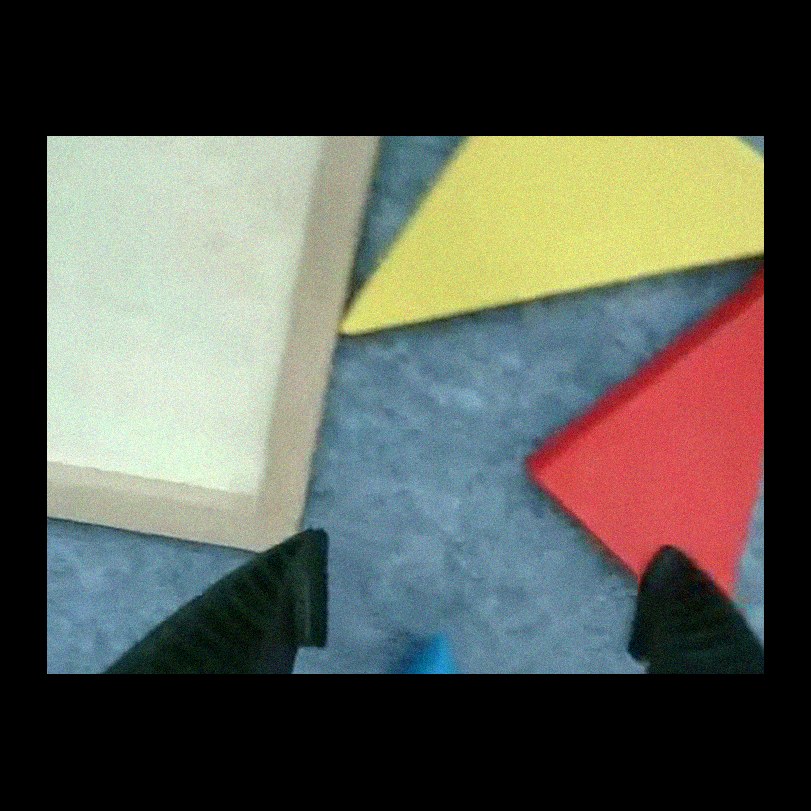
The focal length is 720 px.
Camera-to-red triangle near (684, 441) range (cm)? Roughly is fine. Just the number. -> 15
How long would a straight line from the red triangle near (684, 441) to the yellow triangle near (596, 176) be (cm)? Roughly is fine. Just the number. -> 6
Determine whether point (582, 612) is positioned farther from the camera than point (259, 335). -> yes
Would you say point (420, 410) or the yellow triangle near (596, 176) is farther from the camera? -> point (420, 410)
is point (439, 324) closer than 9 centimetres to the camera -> no
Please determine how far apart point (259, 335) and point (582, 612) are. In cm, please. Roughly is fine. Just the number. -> 10
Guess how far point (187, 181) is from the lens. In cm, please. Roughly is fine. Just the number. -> 14
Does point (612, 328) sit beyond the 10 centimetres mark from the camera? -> yes
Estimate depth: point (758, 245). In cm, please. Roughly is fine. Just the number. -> 14
